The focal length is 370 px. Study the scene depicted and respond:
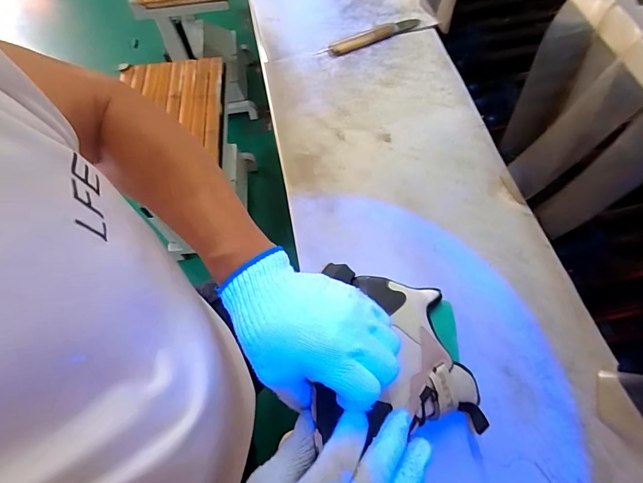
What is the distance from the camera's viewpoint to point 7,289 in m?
0.165

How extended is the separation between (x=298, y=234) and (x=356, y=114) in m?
0.220

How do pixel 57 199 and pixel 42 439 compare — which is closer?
pixel 42 439

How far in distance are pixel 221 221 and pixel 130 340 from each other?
0.403 ft

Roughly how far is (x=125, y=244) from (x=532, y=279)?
41.7 centimetres

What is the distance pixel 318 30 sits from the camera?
65.4cm

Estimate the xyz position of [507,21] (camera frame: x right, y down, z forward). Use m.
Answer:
(0.355, -0.419, 0.709)

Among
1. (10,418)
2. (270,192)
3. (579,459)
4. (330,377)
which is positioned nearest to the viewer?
(10,418)

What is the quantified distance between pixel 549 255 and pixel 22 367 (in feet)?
1.593

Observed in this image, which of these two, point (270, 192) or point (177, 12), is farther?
point (270, 192)

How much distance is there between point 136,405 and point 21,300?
0.290 ft

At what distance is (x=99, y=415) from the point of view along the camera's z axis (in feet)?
0.647

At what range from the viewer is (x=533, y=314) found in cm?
40.9

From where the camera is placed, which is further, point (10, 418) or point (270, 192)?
point (270, 192)

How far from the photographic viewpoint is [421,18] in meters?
0.641

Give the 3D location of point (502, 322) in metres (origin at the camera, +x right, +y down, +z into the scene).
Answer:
(0.200, 0.090, 0.411)

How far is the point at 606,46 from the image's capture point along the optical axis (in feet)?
1.068

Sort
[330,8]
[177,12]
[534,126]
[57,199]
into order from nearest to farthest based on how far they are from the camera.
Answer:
[57,199], [534,126], [330,8], [177,12]

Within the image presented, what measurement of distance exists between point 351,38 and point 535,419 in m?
0.593

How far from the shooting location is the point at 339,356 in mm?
266

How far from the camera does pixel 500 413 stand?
37.2 centimetres

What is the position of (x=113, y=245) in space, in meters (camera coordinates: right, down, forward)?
(-0.136, 0.003, 0.243)

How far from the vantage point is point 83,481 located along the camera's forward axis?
18.5 centimetres
